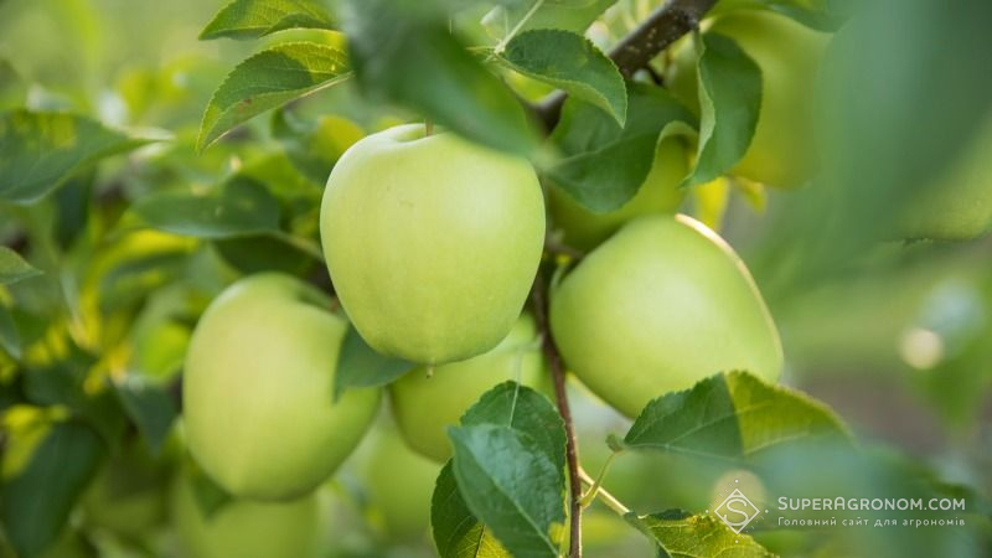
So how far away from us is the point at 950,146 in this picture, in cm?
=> About 31.3 cm.
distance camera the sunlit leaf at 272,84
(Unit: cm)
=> About 51.5 cm.
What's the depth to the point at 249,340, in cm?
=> About 60.0 cm.
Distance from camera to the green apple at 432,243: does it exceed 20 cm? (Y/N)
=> Y.
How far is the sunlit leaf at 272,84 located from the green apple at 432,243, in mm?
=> About 76 mm.
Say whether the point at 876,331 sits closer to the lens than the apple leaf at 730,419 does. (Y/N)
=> Y.
